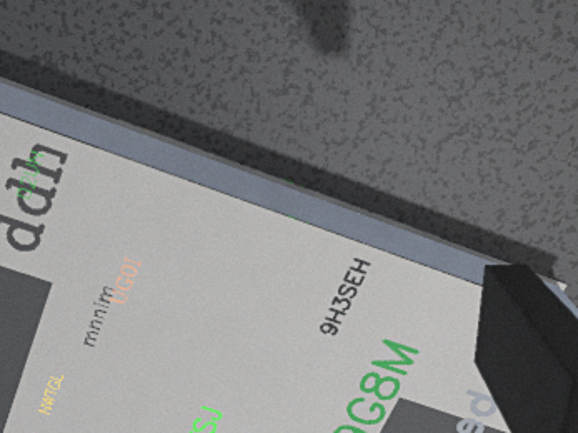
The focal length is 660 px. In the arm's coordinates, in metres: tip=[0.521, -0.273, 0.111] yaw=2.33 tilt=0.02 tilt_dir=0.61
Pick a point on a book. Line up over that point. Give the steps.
Book: at (102, 318)
Where the gripper would land: (222, 151)
Gap right in the image ≈ -0.031 m
Gap up in the image ≈ -0.038 m
Image right, in the arm's axes = (cos(yaw), sin(yaw)) = (cos(2.33), sin(2.33)) = (-0.688, 0.725)
Image up, in the arm's axes = (-sin(yaw), cos(yaw)) = (-0.725, -0.688)
Move = gap right × image right + gap up × image up = -0.031 × (-0.688, 0.725) + (-0.038) × (-0.725, -0.688) = (0.049, 0.004) m
Goal = tip + move = (0.521, -0.273) + (0.049, 0.004) = (0.570, -0.269) m
Length of the move = √(0.049² + 0.004²) = 0.049 m
Lined up to begin with (within 0.02 m)? 0.049 ≥ 0.02, so no
